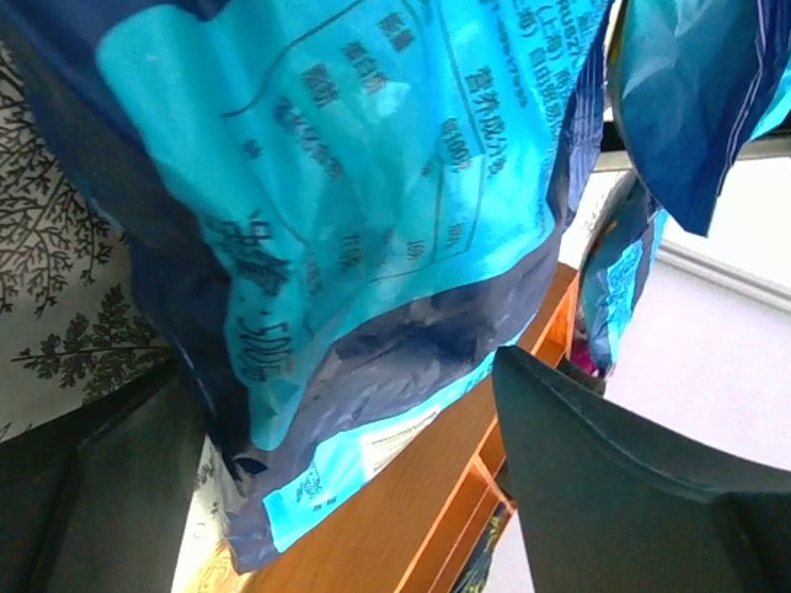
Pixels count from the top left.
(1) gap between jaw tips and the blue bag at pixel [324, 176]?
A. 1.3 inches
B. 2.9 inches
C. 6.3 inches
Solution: B
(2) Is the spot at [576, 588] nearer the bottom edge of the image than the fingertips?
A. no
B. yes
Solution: B
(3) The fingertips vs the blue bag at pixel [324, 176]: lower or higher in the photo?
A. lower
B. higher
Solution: A
